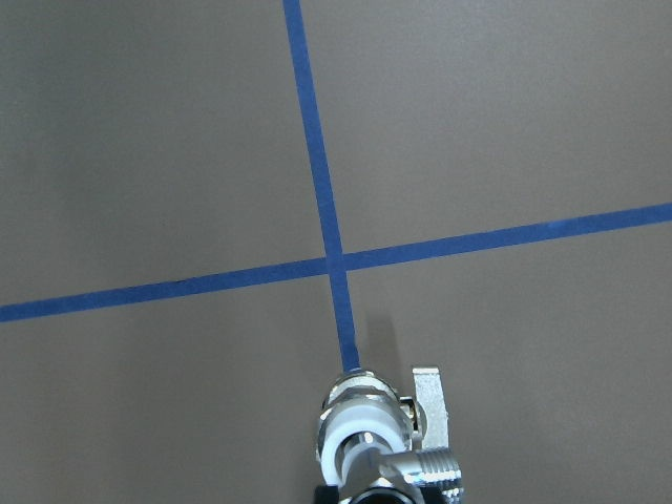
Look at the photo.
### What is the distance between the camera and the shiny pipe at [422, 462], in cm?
Somewhere near 15.6 cm.

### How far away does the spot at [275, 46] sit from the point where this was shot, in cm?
Roughly 29.1 cm.

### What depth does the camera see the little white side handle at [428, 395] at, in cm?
Its depth is about 22.5 cm.

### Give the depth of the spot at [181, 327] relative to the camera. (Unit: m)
Somewhere near 0.290 m.

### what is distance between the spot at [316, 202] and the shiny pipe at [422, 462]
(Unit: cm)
About 16.7 cm, straight-line.

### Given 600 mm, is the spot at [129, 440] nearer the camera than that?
yes

